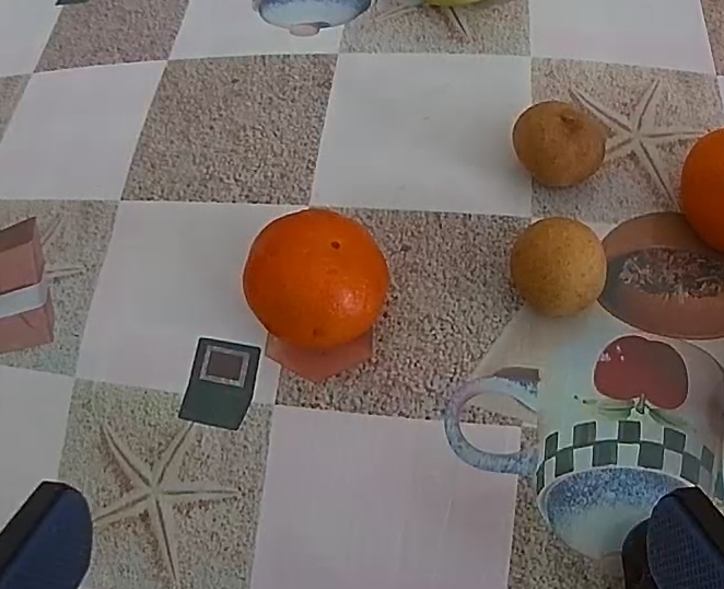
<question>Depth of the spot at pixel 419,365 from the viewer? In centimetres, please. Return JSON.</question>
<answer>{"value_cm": 17.9}</answer>
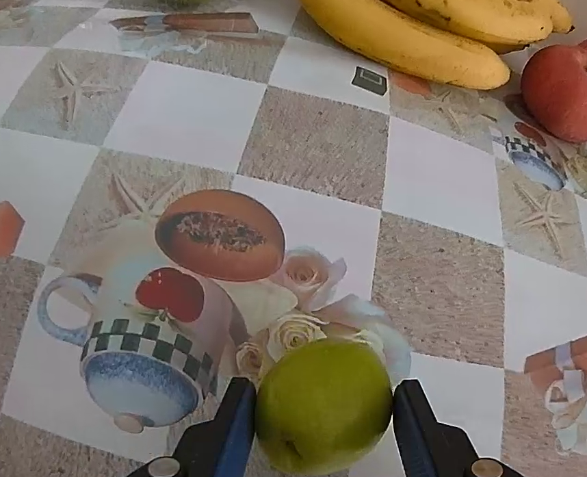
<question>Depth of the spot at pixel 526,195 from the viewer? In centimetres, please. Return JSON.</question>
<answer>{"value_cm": 21.2}</answer>
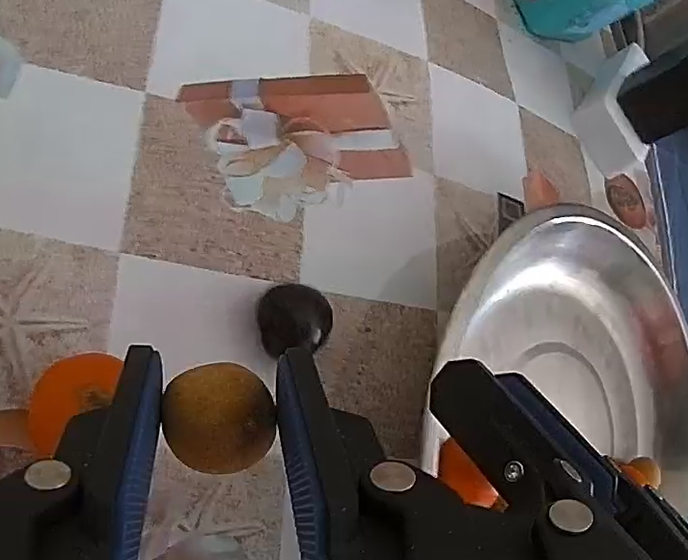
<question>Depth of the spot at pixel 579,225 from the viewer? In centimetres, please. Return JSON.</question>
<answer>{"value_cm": 26.9}</answer>
